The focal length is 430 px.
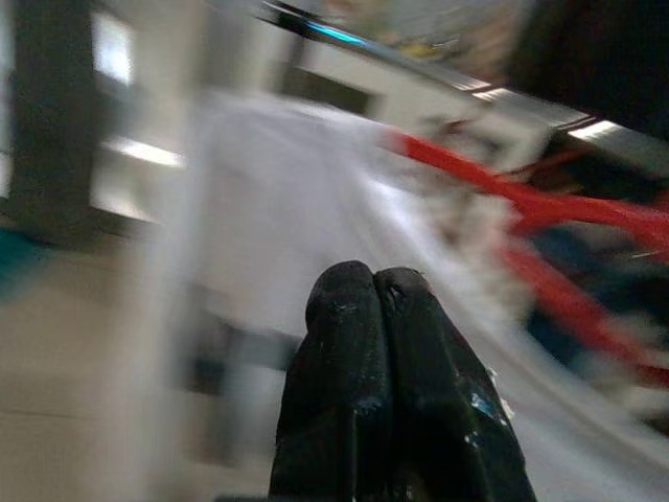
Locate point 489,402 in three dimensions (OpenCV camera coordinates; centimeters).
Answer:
(2.1, 2.1, 5.9)

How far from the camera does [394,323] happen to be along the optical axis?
0.231 feet

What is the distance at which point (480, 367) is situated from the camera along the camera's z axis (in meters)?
0.06

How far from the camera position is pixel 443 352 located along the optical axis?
6.3cm

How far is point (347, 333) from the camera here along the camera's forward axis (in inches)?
2.66

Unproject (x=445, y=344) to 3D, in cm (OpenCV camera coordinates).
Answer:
(1.6, 1.4, 6.4)

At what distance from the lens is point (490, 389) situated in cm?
6.1

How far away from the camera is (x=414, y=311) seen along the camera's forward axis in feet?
0.23

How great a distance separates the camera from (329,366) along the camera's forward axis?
0.06 meters

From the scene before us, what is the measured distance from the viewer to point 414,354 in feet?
0.21

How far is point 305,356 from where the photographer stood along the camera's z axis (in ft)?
0.21
